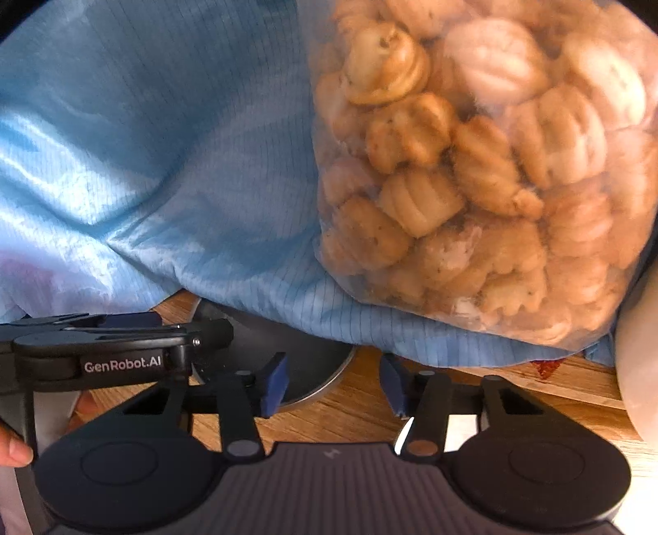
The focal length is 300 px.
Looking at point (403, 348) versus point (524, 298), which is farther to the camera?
point (403, 348)

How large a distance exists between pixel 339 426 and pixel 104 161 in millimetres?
286

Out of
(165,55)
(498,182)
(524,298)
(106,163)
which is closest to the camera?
(498,182)

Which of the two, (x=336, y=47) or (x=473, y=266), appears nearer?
(x=336, y=47)

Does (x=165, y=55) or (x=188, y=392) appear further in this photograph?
(x=165, y=55)

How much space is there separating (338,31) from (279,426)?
222mm

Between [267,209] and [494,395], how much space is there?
0.186 metres

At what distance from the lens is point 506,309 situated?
10.6 centimetres

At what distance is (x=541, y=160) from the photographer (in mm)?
62

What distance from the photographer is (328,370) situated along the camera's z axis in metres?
0.167

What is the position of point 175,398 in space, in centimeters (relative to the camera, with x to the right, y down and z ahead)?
(-4.3, 3.1, 7.2)

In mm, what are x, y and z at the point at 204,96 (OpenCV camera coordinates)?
(-89, -131, 167)

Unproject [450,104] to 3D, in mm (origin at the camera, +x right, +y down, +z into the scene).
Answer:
(32, -49, 68)

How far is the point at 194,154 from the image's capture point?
0.212m

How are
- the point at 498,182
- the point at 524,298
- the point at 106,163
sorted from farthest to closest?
1. the point at 106,163
2. the point at 524,298
3. the point at 498,182

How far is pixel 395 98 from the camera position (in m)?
0.074

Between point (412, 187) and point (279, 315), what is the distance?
0.109 meters

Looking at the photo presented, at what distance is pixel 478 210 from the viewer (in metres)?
0.083

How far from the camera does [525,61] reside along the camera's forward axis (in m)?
0.051

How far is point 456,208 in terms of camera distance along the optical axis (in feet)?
0.286

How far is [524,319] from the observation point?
0.346 feet

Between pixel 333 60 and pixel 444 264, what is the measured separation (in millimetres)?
82

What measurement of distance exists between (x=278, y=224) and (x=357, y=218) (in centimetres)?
10.4
